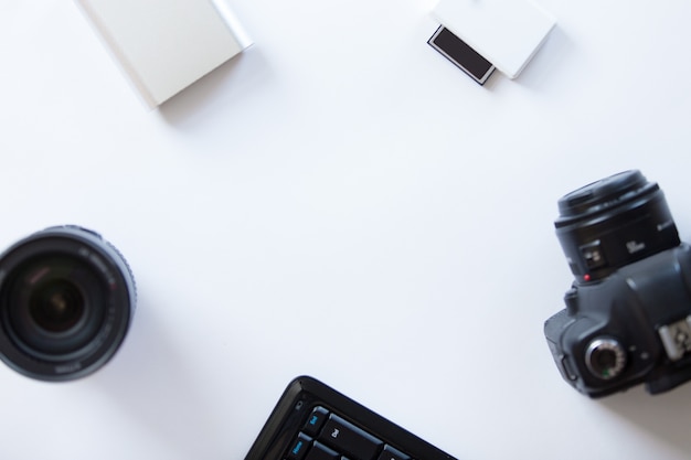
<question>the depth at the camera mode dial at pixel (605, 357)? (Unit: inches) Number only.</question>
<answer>25.3</answer>
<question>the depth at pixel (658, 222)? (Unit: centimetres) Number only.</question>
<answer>65.0</answer>
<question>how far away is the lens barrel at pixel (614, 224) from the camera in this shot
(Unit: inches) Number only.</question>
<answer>25.4</answer>
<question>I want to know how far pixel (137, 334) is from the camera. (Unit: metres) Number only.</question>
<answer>0.725</answer>
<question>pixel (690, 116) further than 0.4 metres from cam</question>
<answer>yep</answer>
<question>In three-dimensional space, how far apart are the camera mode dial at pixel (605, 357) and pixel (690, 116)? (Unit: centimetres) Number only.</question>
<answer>17.6</answer>
